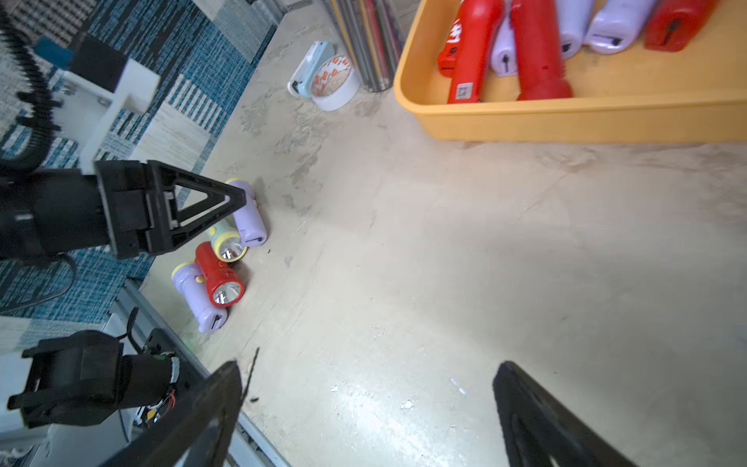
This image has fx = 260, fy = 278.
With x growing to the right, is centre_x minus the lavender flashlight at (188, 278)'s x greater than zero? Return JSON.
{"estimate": "yes"}
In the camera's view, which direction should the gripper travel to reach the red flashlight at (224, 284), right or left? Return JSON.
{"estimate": "left"}
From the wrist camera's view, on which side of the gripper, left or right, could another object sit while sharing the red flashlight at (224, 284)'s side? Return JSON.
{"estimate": "left"}
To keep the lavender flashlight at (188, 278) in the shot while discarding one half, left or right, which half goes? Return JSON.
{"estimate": "right"}
